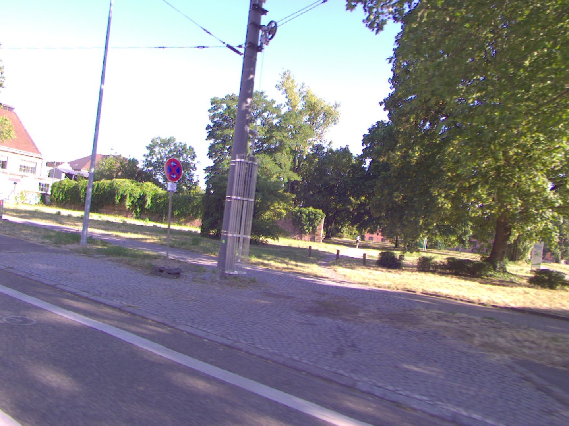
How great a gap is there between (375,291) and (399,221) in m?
6.05

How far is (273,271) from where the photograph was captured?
43.3ft

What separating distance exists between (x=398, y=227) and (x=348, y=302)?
25.6 feet

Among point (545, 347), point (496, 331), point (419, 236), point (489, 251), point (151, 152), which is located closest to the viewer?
point (545, 347)

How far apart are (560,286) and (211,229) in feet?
62.5

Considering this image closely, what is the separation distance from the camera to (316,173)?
53505mm

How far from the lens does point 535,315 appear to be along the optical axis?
9.83 metres

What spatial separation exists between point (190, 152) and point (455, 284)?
175 ft

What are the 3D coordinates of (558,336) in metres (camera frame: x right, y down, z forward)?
(5.01, 2.18, 7.17)

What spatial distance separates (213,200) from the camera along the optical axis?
26704mm

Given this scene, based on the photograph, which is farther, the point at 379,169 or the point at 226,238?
the point at 379,169

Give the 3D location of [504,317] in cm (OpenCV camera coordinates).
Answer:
(507, 232, 902)

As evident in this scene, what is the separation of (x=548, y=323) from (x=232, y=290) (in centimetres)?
716

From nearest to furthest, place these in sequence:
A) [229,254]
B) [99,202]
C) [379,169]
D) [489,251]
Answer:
[229,254] < [489,251] < [379,169] < [99,202]

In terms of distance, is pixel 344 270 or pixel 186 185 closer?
pixel 344 270

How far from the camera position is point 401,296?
10.4 m

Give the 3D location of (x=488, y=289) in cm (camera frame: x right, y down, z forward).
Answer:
(667, 242, 1282)

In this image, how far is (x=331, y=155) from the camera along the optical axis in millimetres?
54464

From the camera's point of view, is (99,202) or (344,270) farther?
(99,202)

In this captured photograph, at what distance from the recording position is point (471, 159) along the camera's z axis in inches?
461

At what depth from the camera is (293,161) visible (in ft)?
185

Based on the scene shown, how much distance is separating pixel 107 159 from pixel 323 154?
1327 inches

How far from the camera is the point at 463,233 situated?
153ft
